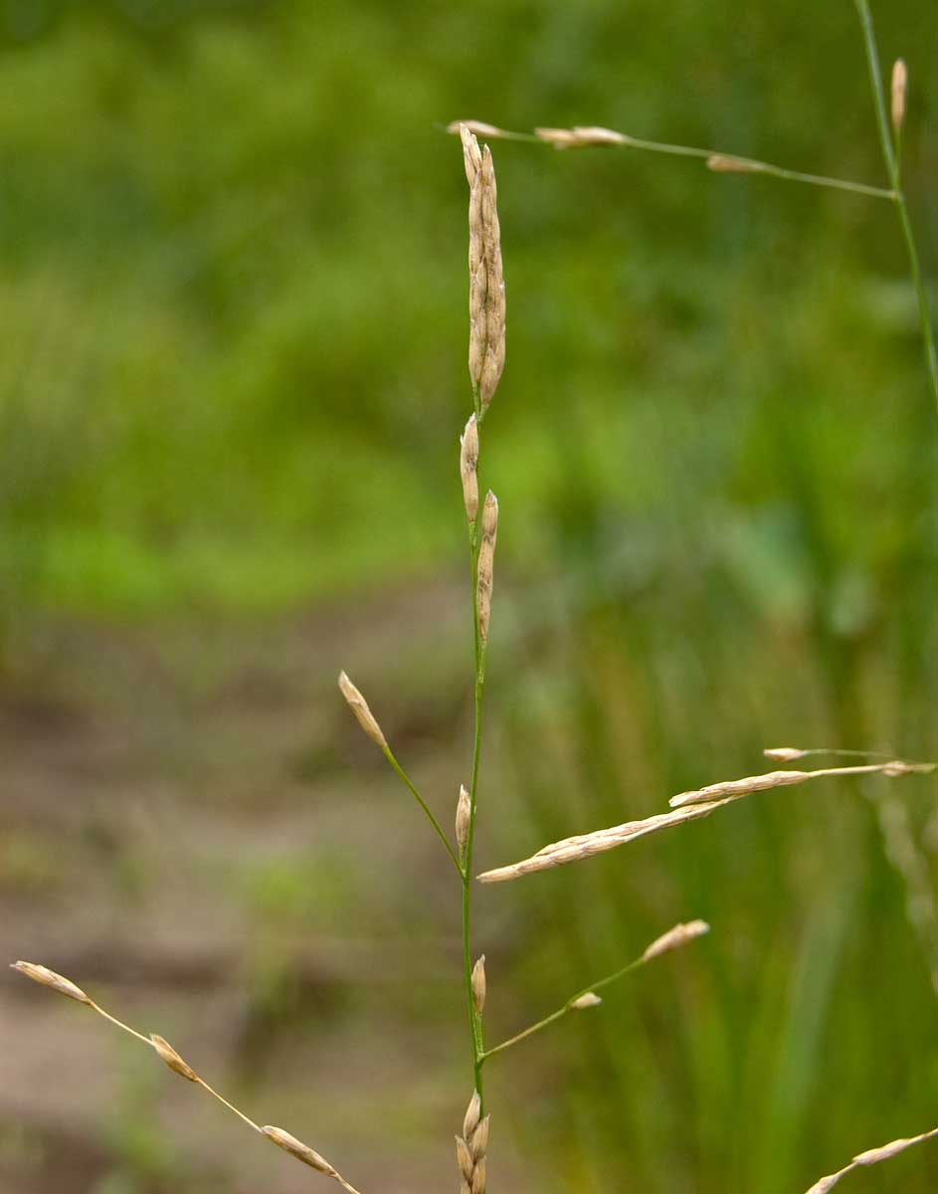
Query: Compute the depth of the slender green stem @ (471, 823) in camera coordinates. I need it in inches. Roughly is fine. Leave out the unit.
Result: 8
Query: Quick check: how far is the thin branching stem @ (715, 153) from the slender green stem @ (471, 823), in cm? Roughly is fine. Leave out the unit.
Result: 8
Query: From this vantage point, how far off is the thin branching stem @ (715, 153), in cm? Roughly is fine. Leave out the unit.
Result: 24
